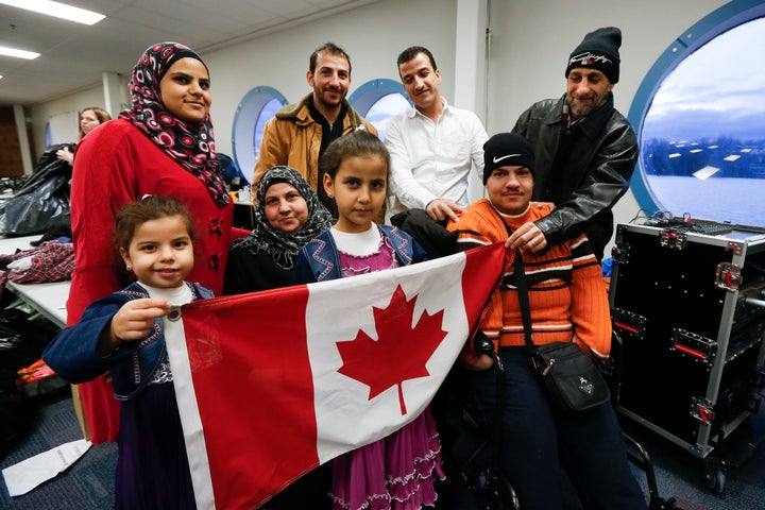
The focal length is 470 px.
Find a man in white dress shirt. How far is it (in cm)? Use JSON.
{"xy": [431, 143], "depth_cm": 218.6}
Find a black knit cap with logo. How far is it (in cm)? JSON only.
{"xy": [598, 52], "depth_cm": 164.9}
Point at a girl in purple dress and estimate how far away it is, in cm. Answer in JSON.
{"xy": [140, 353], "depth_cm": 112.7}
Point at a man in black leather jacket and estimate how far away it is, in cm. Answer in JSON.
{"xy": [580, 150], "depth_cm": 182.3}
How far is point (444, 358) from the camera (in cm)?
142.4
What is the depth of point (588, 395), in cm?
141.0
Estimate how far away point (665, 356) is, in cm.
202.8
